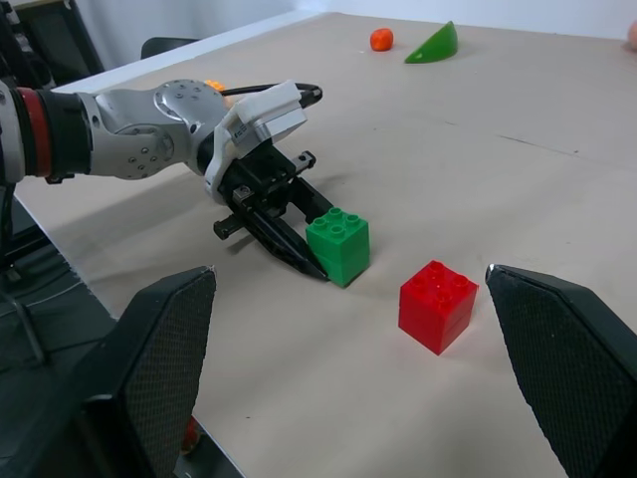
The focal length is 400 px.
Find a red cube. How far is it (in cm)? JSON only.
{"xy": [436, 304], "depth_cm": 21.0}
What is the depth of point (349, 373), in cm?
22.0
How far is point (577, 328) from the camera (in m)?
0.07
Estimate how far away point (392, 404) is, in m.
0.20
